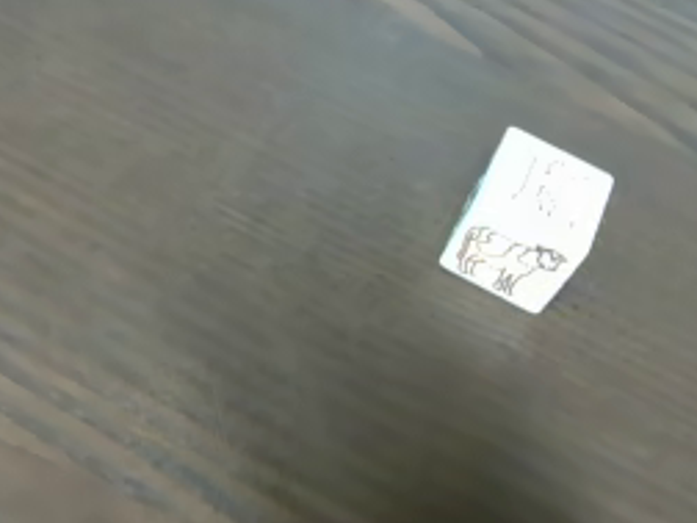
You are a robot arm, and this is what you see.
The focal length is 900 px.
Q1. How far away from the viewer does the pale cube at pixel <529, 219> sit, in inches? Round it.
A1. 9

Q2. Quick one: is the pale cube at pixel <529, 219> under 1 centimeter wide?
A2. no

